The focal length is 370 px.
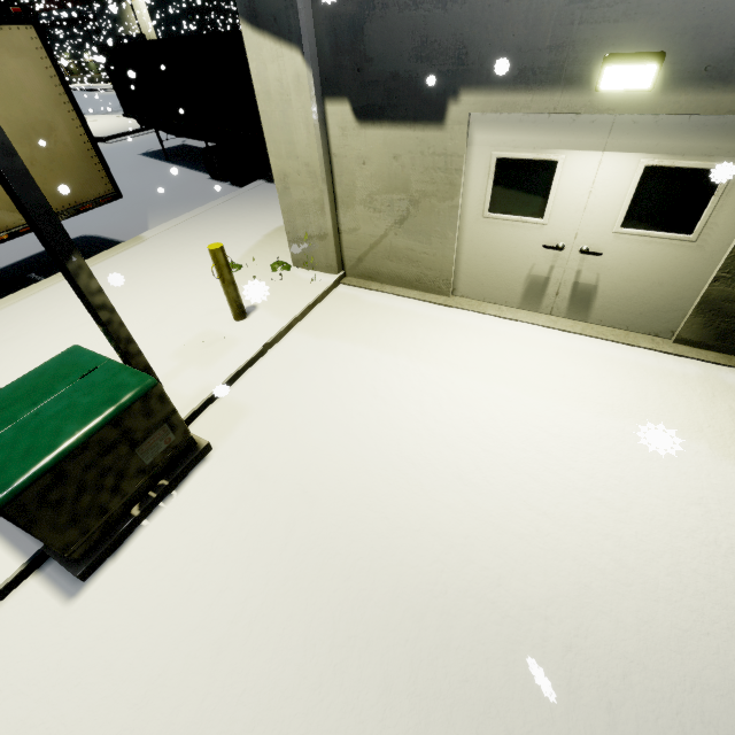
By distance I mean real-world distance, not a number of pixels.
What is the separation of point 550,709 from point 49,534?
379 centimetres

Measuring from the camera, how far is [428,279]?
593 cm

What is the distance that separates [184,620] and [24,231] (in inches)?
282

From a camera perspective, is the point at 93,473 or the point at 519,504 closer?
the point at 93,473

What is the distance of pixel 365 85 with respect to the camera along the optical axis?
181 inches

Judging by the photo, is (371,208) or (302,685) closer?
(302,685)

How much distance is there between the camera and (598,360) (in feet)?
15.5

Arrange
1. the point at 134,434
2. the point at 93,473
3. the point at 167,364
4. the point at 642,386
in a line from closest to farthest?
the point at 93,473 < the point at 134,434 < the point at 642,386 < the point at 167,364

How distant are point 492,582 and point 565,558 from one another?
0.66m

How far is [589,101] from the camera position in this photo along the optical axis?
3742mm

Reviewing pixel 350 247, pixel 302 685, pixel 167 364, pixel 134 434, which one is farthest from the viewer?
pixel 350 247

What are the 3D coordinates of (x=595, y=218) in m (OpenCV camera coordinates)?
(2.74, -1.79, 4.42)

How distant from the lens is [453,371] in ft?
15.6

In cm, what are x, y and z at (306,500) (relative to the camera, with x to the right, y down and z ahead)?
(-60, 129, 357)

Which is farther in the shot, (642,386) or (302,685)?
(642,386)

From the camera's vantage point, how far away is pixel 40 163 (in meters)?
6.34

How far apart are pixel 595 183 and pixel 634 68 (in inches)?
42.4

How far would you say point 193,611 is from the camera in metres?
2.92

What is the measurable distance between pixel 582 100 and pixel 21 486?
19.6ft

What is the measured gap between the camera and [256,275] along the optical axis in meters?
6.71

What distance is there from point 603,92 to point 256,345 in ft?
15.8

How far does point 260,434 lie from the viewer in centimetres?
418

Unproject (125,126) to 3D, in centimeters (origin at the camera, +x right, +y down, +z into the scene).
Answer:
(-1354, -1347, 2058)
